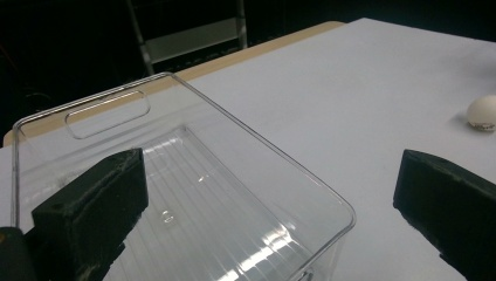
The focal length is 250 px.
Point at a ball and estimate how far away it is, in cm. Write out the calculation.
Location: (482, 111)
Edge pixels: (480, 97), (480, 130)
Span in the image = 130 - 97 = 33 px
True span ~ 3.7 cm
Depth = focal length * true span / span in the image = 250 * 3.7 / 33 = 28.0 cm
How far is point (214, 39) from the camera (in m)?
1.811
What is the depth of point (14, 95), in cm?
115.7
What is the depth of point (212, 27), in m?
1.759
